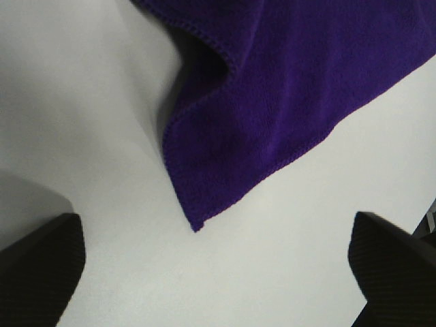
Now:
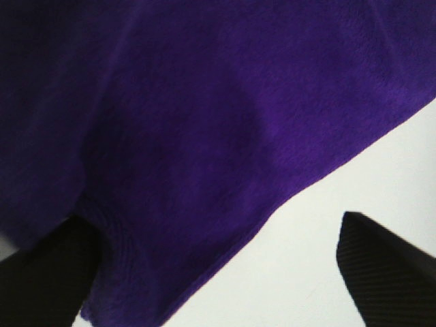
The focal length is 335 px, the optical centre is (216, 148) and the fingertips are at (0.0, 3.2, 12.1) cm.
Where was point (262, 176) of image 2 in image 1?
[330, 92]
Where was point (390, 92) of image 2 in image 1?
[414, 36]
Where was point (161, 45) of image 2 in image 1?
out of view
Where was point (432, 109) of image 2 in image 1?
out of view
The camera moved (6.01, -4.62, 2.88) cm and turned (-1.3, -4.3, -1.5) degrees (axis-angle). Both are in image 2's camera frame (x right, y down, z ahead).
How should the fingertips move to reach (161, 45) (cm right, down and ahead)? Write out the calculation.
Same point in image 1: out of view, so can't triangulate
Depth by eye ≈ 11.9 cm
Right of the camera = (x - centre x) × depth / focal length = (161 - 216) × 11.9 / 335 = -2.0 cm
Down from the camera = (y - centre y) × depth / focal length = (45 - 148) × 11.9 / 335 = -3.7 cm
From the fingertips = (right, down, depth) - fingertips = (-2.0, -3.7, 11.9) - (0.0, 3.2, 12.1) = (-2.0, -6.9, -0.2) cm
If I closed now, would that point be between the fingertips? no
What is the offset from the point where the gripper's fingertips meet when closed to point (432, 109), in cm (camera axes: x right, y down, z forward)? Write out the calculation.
Same point in image 1: out of view, so can't triangulate
Depth by eye ≈ 24.5 cm
Right of the camera ≈ 15.6 cm
Down from the camera ≈ -2.8 cm
From the fingertips = (right, down, depth) - fingertips = (15.6, -2.8, 24.5) - (0.0, 3.2, 12.1) = (15.6, -6.0, 12.4) cm
If I closed now, would that point be between the fingertips? no
